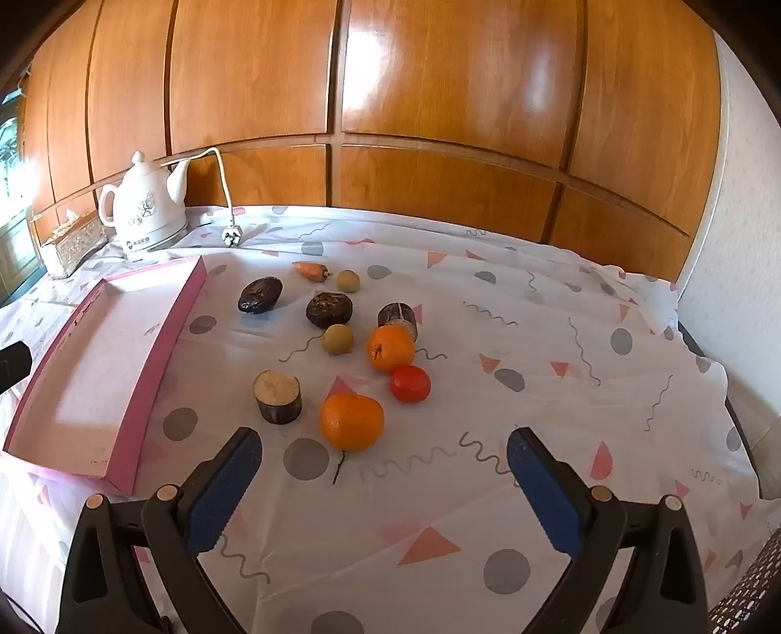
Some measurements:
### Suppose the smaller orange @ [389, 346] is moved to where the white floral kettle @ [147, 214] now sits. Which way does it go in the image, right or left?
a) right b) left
b

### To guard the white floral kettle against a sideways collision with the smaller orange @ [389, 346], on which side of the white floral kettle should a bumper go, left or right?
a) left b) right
b

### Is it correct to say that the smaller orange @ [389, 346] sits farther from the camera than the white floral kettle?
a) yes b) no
b

